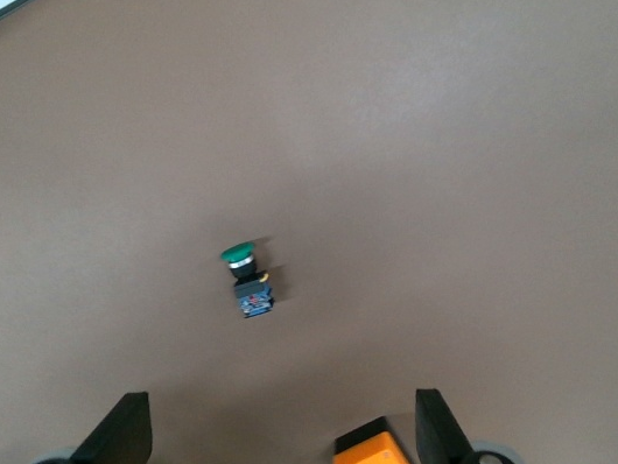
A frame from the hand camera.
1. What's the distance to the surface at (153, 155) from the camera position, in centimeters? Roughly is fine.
Approximately 50 cm.
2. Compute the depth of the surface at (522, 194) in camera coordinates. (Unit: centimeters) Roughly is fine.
Approximately 47 cm.
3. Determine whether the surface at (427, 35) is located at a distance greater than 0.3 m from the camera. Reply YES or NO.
YES.
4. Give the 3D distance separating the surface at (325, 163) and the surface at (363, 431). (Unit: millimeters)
Approximately 321 mm.
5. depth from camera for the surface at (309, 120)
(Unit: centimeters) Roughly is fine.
Approximately 48 cm.
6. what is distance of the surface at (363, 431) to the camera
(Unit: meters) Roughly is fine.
Approximately 0.54 m.
